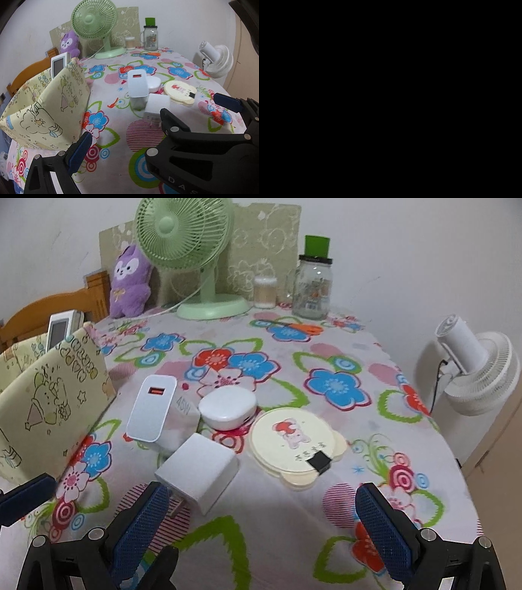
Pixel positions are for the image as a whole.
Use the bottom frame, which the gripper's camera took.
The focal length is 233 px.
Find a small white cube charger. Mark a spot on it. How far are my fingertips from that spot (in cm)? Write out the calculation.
Where the fingertips would meet: pixel (263, 483), depth ≈ 12.9 cm
Small white cube charger: pixel (199, 470), depth ≈ 14.4 cm
Forward = object depth - fingertip depth = 14.4 - 12.9 = 1.5 cm
Right of the fingertips ≈ -4.1 cm
Down from the fingertips ≈ -0.3 cm
Straight-line distance = √(forward² + right² + down²) = √(1.5² + (-4.1)² + (-0.3)²) = 4.4 cm
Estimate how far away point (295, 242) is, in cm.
45.9
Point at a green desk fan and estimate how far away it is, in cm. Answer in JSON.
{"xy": [188, 236], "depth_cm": 29.7}
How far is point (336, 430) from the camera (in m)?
0.209
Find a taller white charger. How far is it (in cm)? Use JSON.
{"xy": [152, 412], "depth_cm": 13.7}
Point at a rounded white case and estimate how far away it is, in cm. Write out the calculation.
Position in the image: (227, 406)
Edges: (204, 422), (253, 392)
Apparent size = √((253 - 204)² + (422 - 392)²) = 57 px
True size ≈ 5.3 cm
Depth = focal length · true size / apparent size = 233 · 5.3 / 57 = 21.7 cm
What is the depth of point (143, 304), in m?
0.506
